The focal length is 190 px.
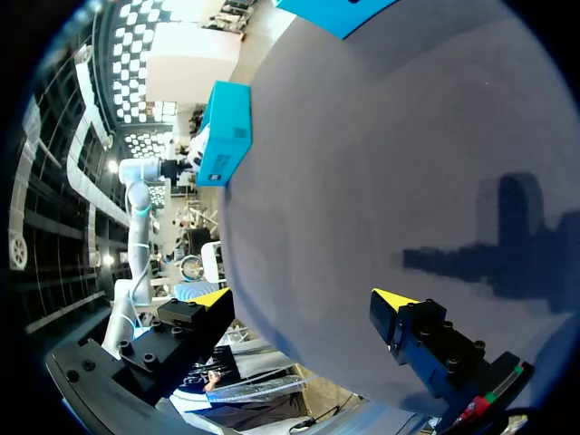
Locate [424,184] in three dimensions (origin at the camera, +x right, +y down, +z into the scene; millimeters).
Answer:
(130, -41, 171)

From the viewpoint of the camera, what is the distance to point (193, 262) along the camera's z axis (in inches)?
115.19

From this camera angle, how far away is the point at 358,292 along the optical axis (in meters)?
0.252

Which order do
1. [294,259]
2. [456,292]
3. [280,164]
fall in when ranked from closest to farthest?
[456,292] < [294,259] < [280,164]

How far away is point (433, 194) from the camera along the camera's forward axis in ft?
0.537

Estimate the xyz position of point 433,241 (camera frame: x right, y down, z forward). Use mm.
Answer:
(138, 20, 166)

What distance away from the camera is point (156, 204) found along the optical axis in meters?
5.991

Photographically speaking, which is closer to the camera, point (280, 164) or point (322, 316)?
point (322, 316)

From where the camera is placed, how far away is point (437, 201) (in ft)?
0.527

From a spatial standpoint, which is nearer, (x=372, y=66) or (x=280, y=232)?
(x=372, y=66)

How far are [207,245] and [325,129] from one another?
77.83 inches

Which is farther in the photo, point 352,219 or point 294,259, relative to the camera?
point 294,259

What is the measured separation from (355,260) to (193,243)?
276.6 centimetres

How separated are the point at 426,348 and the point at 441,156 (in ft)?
0.605

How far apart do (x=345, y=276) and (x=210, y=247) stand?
6.448 ft

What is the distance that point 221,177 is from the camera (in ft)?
2.359

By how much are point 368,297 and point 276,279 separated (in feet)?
0.868

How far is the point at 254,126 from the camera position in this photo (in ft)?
1.755

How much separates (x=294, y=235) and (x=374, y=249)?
0.182 m

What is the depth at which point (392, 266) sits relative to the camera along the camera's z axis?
20.9 centimetres

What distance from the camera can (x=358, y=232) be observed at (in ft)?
0.824

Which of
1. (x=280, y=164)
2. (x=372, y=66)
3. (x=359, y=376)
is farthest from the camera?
(x=280, y=164)

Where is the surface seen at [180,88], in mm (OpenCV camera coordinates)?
(-3616, -3993, 3729)
